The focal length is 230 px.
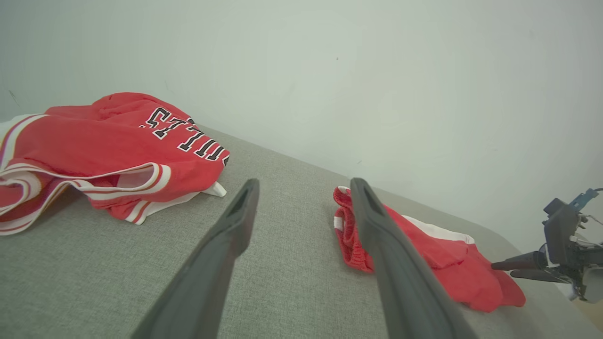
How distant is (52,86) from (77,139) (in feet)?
2.200

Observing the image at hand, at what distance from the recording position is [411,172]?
0.729 meters

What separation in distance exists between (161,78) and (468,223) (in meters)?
0.934

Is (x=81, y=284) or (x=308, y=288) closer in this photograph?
(x=81, y=284)

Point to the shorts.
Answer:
(423,249)

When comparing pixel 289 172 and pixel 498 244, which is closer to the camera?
pixel 289 172

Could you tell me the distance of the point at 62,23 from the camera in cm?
55.9

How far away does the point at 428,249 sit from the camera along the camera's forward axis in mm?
331

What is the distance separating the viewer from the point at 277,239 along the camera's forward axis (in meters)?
0.280

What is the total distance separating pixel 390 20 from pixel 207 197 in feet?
1.981

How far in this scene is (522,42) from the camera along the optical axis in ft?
1.853

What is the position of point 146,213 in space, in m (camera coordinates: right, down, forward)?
(-0.166, 0.037, 0.240)

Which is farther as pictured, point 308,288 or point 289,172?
point 289,172

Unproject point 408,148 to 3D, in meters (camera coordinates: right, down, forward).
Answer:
(0.328, -0.097, 0.695)

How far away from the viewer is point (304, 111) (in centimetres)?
65.3

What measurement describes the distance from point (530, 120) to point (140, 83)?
114.5cm

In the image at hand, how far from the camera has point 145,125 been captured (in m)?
0.304

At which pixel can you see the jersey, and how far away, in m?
[109,141], 0.253 m

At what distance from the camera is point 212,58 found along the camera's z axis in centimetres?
59.9
